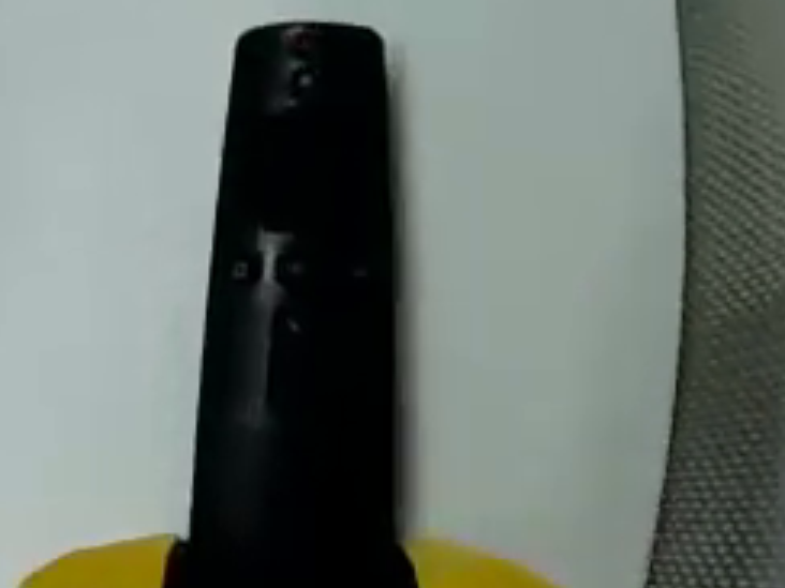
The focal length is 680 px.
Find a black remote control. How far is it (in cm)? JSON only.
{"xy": [287, 563], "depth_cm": 9.9}
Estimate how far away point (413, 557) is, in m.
0.095
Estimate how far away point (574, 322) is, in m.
0.141
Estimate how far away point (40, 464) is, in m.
0.130
